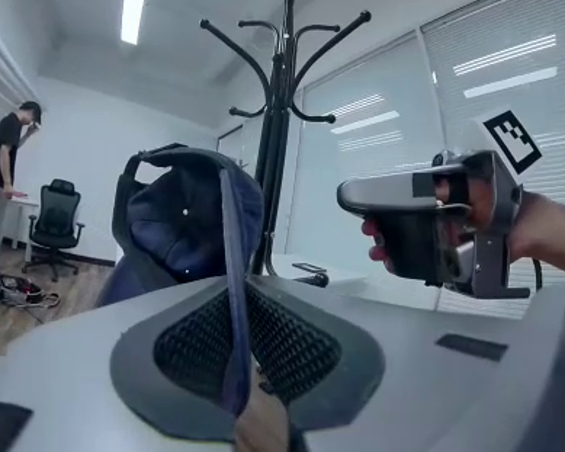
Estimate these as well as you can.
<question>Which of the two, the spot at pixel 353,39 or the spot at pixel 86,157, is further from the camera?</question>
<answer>the spot at pixel 86,157</answer>
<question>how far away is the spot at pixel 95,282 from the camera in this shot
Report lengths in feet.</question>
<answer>6.9 feet</answer>
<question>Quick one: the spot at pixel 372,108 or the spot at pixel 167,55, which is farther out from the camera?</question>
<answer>the spot at pixel 167,55</answer>
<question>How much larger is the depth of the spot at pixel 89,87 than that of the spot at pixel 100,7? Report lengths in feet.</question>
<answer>2.5 feet</answer>
